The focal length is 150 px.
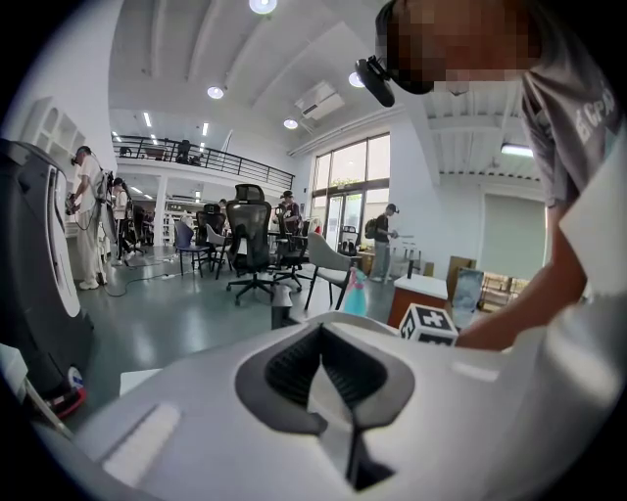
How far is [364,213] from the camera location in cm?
471.1

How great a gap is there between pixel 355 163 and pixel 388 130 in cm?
161.4

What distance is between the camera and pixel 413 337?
0.162 metres

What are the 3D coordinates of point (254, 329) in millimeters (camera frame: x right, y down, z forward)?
(-513, 637, 1056)

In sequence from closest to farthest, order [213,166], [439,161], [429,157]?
[429,157]
[439,161]
[213,166]

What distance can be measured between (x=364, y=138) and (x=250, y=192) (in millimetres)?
5159

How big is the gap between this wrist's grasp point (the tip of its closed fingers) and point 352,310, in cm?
40.5

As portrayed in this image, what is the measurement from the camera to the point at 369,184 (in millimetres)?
4434

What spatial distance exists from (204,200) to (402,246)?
24.309 feet

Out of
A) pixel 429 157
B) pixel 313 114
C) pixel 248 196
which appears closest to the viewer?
pixel 248 196

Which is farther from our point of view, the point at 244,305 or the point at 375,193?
the point at 375,193

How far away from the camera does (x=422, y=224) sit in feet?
10.578

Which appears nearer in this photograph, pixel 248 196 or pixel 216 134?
pixel 248 196

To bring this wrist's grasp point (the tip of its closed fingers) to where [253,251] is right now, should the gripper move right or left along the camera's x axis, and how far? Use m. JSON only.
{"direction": "left", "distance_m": 0.646}

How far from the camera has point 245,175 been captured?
5154 millimetres

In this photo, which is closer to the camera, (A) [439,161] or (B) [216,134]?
(A) [439,161]

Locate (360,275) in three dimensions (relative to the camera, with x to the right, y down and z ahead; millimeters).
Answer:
(139, 82, 472)

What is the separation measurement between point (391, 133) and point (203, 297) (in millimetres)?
5784

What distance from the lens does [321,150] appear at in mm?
5378

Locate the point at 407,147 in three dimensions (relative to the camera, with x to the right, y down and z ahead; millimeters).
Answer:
(2491, -2898, 3265)

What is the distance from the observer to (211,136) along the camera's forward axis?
16.349 ft

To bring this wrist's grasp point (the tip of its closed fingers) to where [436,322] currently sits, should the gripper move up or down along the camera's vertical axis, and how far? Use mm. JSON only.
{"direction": "down", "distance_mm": 51}

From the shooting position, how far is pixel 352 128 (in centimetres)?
411.1

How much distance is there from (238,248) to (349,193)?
4.556 meters

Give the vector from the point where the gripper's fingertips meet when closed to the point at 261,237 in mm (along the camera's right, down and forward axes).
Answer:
(-567, -184, 1288)

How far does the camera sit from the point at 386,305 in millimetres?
1810

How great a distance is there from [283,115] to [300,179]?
2853 mm
